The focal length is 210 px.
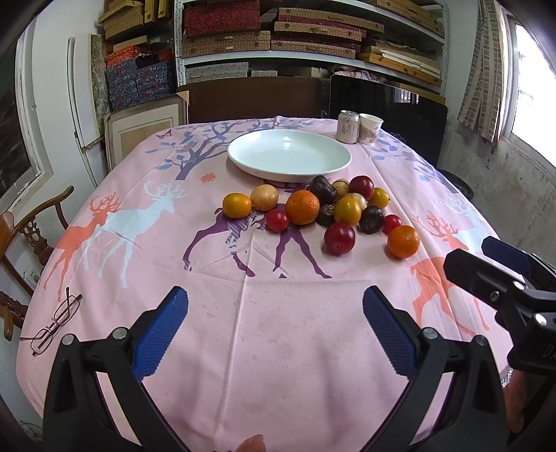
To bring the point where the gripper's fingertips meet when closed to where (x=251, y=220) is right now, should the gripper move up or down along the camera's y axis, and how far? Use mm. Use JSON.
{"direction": "up", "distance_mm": 47}

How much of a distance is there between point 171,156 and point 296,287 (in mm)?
452

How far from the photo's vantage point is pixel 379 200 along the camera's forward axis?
30.8 centimetres

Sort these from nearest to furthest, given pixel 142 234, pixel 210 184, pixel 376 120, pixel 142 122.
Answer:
pixel 142 234 < pixel 210 184 < pixel 376 120 < pixel 142 122

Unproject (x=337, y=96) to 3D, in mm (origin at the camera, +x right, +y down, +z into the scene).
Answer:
(370, -786, 1048)

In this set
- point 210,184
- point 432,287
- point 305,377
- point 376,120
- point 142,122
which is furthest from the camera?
point 142,122

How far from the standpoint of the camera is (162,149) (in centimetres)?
51.3

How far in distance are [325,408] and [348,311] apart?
101 millimetres

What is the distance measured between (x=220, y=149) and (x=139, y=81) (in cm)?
123.1

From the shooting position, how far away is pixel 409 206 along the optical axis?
33.4 cm

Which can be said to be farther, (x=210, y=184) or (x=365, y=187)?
(x=210, y=184)

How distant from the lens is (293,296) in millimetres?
213

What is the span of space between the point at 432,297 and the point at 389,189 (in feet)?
0.796

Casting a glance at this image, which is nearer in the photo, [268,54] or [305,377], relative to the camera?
[305,377]

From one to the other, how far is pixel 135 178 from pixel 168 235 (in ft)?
0.725

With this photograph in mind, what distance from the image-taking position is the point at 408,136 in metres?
1.178

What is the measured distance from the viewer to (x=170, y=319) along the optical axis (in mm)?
89

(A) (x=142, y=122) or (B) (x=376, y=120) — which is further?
(A) (x=142, y=122)

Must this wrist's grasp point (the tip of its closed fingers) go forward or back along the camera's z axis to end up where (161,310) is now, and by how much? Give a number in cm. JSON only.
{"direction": "back", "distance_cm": 4.8}

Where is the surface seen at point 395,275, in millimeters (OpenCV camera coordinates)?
(148, 56, 229)

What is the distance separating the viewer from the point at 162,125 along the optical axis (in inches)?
42.41

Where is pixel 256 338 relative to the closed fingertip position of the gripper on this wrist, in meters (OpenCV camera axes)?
(-0.016, 0.064, 0.047)

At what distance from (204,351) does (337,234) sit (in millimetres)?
190

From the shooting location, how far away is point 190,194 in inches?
13.75

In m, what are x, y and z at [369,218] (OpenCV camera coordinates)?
(0.128, -0.015, 0.271)

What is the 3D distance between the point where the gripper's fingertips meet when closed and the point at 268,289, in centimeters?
9.2

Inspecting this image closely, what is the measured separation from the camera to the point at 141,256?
237 millimetres
